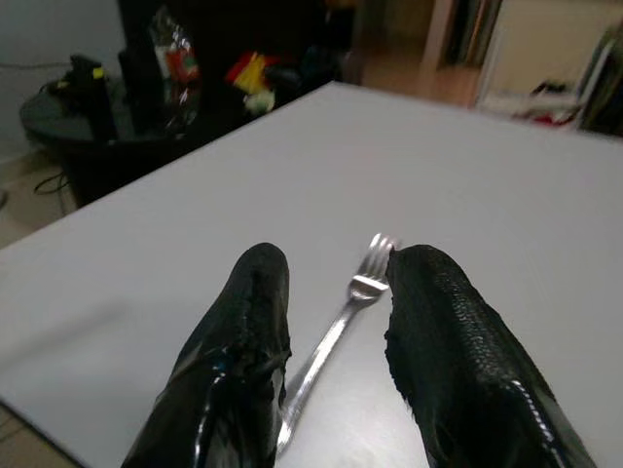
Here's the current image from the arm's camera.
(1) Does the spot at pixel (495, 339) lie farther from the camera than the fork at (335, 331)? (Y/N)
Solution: N.
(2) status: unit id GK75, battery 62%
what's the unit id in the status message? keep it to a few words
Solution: it's GK75
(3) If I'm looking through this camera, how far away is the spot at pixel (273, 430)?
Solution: Maybe 7.6 centimeters.
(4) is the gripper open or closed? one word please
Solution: open
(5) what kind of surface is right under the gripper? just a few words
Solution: a plain white tabletop
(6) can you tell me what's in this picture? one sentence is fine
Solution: two black gripper fingers are held over a metal fork lying on a white table, with a dark round table and some blurry clutter in the background.
